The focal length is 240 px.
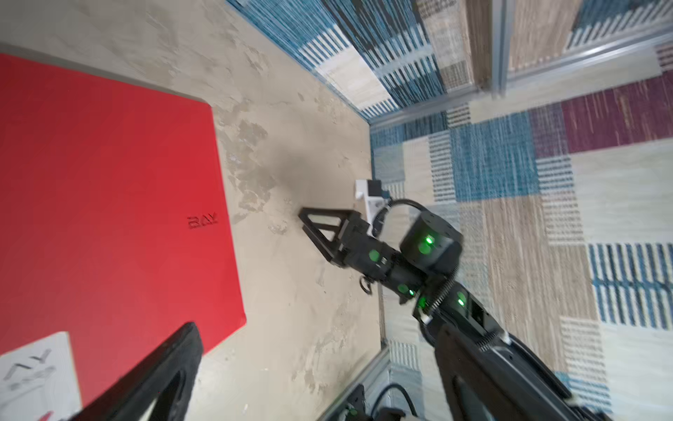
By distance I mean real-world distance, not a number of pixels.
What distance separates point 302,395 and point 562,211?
703 mm

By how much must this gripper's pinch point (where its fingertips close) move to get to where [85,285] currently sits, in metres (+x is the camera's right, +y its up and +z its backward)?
(-0.228, -0.020, -0.127)

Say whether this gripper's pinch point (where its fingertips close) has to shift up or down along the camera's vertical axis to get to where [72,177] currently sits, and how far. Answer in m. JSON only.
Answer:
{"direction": "up", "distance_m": 0.076}

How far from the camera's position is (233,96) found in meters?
0.378

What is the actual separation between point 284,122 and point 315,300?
13.67 inches

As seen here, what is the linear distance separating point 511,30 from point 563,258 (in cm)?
48.9

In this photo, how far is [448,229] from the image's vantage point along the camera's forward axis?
1.095 feet

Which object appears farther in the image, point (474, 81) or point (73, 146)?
point (474, 81)

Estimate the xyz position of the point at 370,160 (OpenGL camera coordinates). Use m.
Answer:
(0.147, 0.149, -0.817)

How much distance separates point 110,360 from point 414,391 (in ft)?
2.657

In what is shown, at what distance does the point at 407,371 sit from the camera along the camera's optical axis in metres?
0.754

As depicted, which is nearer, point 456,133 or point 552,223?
point 552,223

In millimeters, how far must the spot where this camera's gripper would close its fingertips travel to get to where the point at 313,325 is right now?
430

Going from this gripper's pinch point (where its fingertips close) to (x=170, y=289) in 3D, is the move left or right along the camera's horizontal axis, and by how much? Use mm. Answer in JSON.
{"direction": "left", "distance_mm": 185}

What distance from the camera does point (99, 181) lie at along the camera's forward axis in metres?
0.236

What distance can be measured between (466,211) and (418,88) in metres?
0.361

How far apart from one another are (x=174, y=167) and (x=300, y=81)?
349mm

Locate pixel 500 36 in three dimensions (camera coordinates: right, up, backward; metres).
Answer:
(0.346, 0.317, -0.468)

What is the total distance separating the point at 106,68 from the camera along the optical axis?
0.820ft

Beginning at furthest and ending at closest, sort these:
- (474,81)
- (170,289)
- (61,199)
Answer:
(474,81) > (170,289) > (61,199)

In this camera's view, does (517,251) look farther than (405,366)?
No

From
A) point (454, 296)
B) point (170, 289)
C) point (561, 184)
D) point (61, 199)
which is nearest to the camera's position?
point (61, 199)

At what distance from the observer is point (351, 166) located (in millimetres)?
700

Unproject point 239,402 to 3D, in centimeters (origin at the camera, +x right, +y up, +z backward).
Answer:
(-12.7, -26.5, -33.9)

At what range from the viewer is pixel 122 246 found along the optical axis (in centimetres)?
24.6

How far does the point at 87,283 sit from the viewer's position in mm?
223

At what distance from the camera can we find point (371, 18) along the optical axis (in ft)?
1.561
